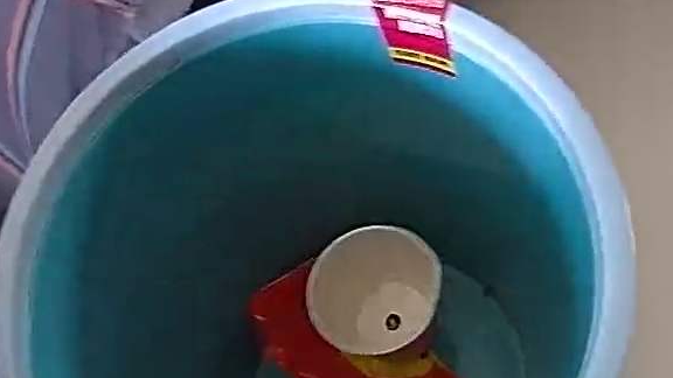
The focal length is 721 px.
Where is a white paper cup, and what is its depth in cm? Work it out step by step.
Pixel: (377, 286)
Opposite edges: (305, 290), (440, 290)
Size in the image = 440 − 305 = 135 px
Real size ≈ 7.3 cm
Distance from the camera = focal length × real size ÷ size in the image = 721 × 7.3 ÷ 135 = 39.0 cm
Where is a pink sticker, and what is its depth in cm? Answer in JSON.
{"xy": [416, 27], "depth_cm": 26.5}
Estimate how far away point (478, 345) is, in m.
0.46
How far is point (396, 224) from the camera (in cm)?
44.1
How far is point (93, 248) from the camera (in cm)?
29.9
